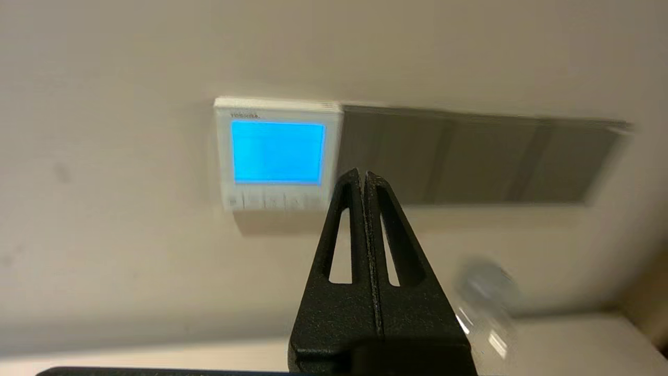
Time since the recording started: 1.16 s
(1) closer to camera: the lit control panel at pixel 276,153 or the point at 218,265? Return JSON.
Solution: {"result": "lit control panel at pixel 276,153"}
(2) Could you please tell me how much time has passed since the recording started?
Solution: 1.16 s
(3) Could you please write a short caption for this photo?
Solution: A gripper points up towards a wall-mounted control panel with a lit screen, beside a row of darker panels.
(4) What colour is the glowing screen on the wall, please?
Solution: The glowing screen is bright blue.
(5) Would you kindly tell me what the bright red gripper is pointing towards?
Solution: The gripper is actually black.
(6) Is the point at 327,131 or is the point at 231,289 the farther one from the camera? Return JSON.
Solution: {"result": "point at 231,289"}
(7) Please tell me whether the point at 619,53 or the point at 211,345 is farther from the camera. Return JSON.
Solution: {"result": "point at 211,345"}
